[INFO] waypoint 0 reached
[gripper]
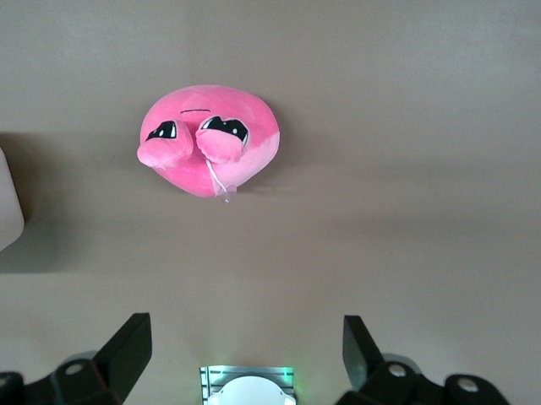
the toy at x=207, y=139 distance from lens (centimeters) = 33
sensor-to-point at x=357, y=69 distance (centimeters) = 48
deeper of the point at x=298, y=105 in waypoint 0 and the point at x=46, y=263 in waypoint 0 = point at x=46, y=263 in waypoint 0
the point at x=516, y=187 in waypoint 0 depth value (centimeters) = 54
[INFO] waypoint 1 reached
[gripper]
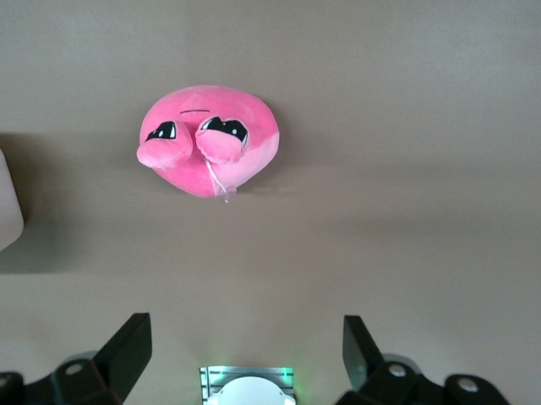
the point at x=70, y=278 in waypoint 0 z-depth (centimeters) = 62
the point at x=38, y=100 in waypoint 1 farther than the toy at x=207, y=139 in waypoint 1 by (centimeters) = 17
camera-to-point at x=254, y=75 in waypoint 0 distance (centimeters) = 49
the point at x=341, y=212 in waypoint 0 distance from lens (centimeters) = 56
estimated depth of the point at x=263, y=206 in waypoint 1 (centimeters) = 56
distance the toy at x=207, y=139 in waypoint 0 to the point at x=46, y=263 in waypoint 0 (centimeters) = 48
